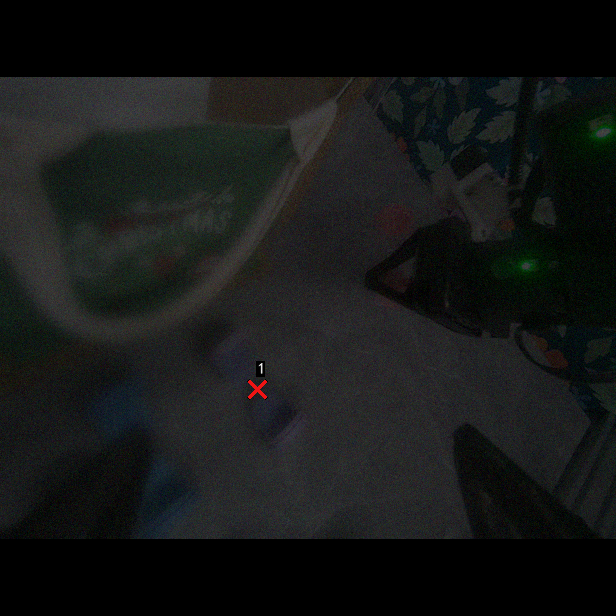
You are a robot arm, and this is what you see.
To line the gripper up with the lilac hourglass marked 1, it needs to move 5 cm left.
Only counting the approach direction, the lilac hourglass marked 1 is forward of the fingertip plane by 16 cm.
